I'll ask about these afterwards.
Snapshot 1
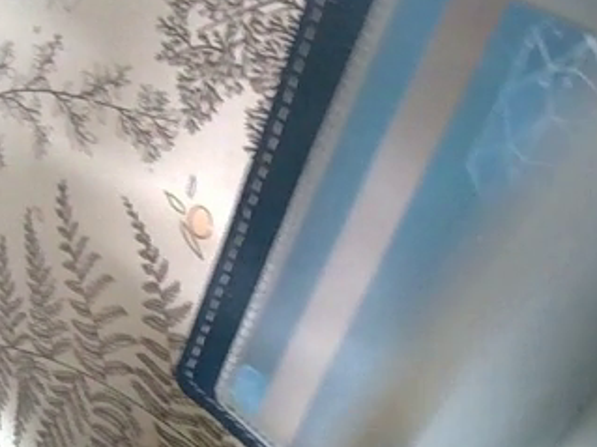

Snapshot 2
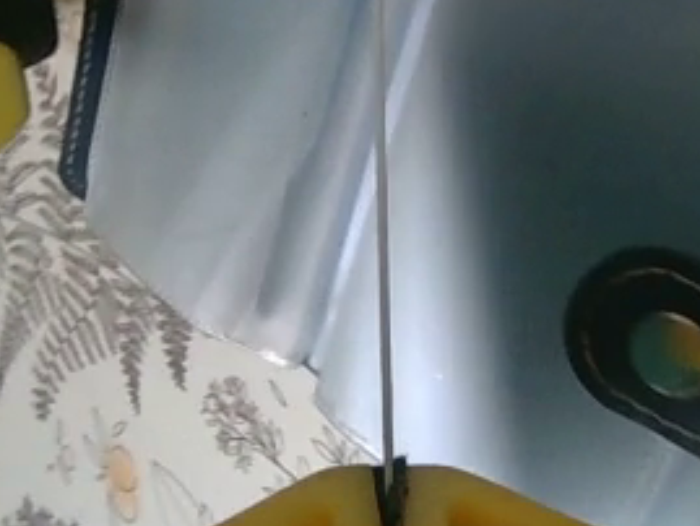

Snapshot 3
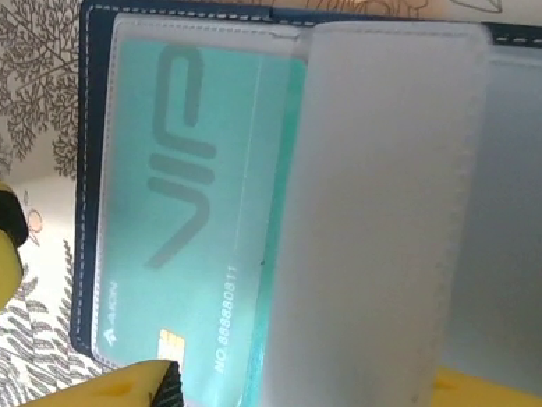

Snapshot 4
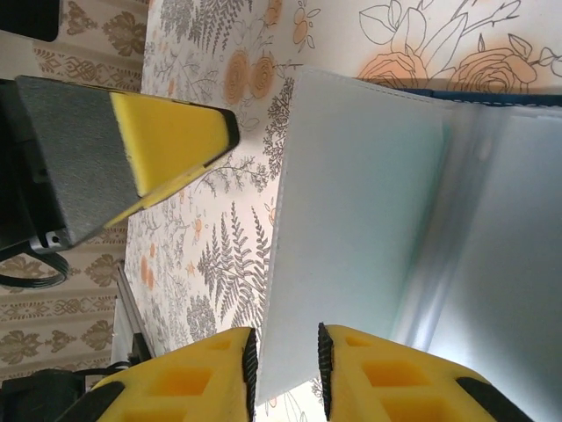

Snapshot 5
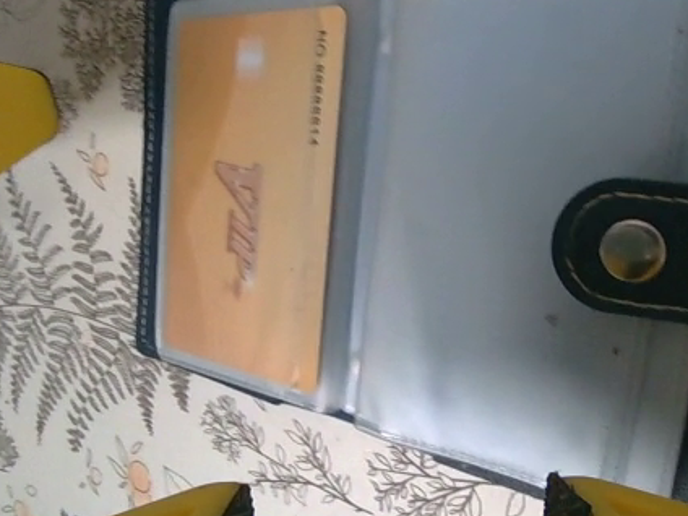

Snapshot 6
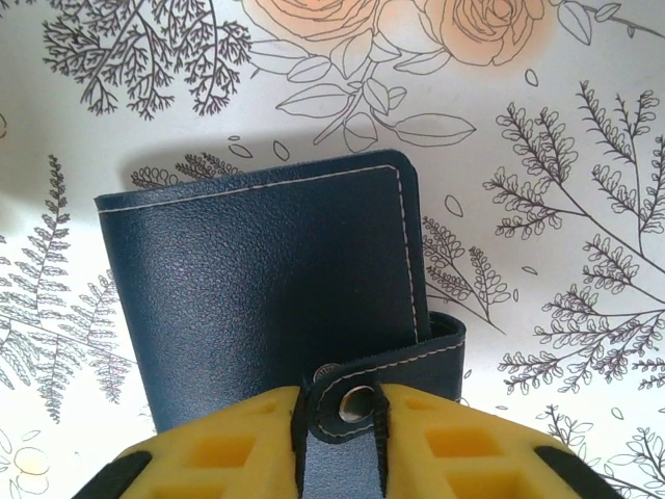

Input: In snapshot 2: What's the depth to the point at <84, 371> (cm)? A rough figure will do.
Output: The depth is 24 cm.
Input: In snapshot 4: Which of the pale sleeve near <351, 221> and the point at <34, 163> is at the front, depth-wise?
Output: I'd say the pale sleeve near <351, 221>.
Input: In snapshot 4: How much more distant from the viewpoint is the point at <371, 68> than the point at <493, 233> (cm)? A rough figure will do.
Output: Estimated 4 cm.
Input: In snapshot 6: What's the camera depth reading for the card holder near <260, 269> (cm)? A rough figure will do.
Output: The depth is 9 cm.
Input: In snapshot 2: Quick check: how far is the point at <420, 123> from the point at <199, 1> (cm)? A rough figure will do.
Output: Close to 5 cm.
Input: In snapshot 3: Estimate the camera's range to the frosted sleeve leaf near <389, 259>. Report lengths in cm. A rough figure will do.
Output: Roughly 7 cm from the viewpoint.
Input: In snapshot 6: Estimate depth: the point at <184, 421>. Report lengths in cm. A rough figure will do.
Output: The camera is 10 cm from the point at <184, 421>.
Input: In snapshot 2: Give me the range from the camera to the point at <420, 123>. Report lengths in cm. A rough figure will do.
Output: Close to 15 cm.
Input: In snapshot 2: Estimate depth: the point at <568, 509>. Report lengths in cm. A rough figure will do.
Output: The camera is 15 cm from the point at <568, 509>.
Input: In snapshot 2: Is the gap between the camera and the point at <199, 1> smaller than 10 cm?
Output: no
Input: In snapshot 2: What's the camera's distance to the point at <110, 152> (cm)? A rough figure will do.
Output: 20 cm from the camera.
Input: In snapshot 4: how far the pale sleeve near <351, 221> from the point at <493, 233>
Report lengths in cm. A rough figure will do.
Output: My estimate is 4 cm.
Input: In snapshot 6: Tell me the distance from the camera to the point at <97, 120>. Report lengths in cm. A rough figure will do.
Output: Approximately 10 cm.
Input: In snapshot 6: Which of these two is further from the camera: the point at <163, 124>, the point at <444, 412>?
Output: The point at <163, 124>, by depth.
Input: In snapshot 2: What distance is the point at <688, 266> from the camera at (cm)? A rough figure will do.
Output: The camera is 11 cm from the point at <688, 266>.
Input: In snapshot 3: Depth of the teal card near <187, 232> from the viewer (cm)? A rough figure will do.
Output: It's 13 cm away.
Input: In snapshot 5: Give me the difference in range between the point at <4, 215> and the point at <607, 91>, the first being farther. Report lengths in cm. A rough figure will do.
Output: Estimated 13 cm.
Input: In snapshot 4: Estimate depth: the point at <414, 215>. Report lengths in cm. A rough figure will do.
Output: 11 cm or so.
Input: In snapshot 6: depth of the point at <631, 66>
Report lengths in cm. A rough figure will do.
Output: 10 cm from the camera.
